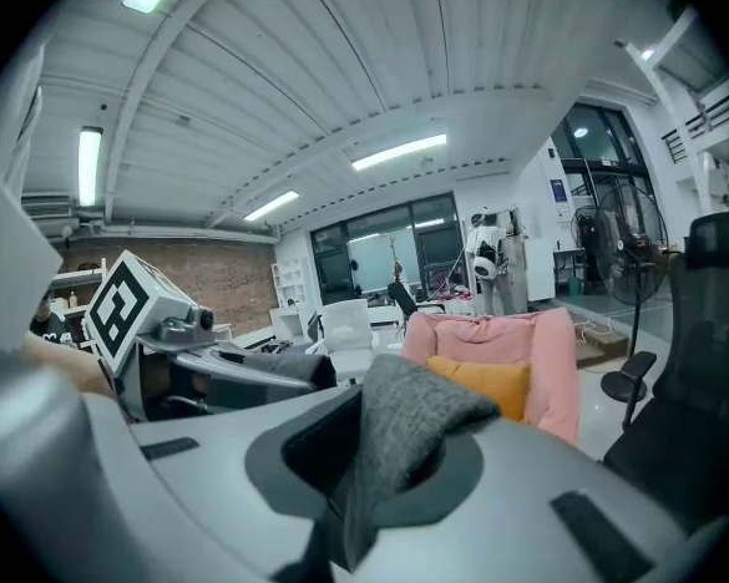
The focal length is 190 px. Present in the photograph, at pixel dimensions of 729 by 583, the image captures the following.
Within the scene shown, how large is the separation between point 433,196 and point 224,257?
4756 mm

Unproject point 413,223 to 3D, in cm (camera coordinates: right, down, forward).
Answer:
(105.7, -149.1, 389.7)

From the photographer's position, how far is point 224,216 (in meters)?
2.933

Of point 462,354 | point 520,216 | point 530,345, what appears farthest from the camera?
point 520,216

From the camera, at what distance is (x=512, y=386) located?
44.7cm

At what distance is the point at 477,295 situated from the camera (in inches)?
115.09

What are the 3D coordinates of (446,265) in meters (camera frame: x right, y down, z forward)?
(1.739, -0.545, 3.752)

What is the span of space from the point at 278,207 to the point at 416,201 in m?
3.002

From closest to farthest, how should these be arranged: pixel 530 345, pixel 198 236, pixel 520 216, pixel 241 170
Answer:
pixel 530 345
pixel 241 170
pixel 520 216
pixel 198 236

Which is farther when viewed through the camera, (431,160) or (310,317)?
(310,317)

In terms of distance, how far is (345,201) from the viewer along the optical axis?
4.002 m

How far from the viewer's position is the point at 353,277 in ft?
15.085

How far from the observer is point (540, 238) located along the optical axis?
242.7 cm

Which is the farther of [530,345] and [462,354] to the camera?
[462,354]

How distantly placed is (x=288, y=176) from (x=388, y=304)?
3.277 metres

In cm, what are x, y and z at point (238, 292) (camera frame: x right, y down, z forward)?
(-288.4, 1.0, 386.4)

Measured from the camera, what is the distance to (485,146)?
231.0 cm

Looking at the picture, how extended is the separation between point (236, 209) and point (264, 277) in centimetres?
202.5

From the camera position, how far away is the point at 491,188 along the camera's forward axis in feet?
9.643

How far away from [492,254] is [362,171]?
2494 millimetres

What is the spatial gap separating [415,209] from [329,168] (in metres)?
2.037

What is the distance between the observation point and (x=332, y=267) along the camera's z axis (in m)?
4.759

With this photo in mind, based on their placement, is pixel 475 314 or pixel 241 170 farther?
pixel 475 314
